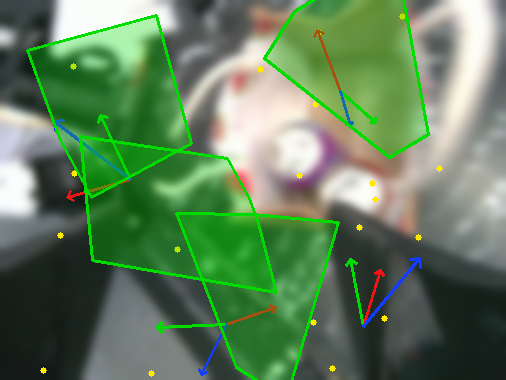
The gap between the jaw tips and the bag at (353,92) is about 324 mm.
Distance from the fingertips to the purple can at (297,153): 191 mm.
